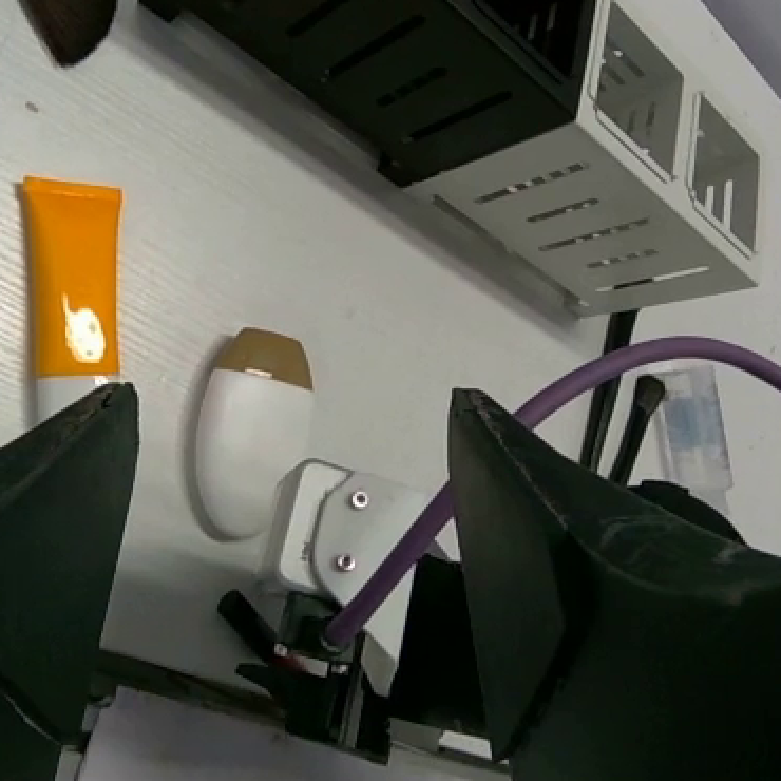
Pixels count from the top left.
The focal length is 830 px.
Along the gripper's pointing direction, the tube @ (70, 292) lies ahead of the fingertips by 0.153 metres.
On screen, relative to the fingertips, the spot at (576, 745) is lower.
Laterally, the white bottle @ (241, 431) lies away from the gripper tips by 0.033 metres left.
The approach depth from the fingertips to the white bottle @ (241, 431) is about 0.124 metres.
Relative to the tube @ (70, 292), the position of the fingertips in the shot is lower.
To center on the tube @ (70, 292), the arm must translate left.
